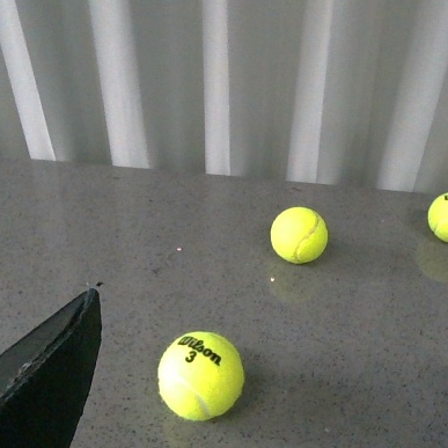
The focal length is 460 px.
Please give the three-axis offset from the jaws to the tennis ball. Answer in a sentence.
The gripper-frame move from the fingertips to the tennis ball is 4.1 cm to the left, 21.1 cm down and 16.3 cm forward.
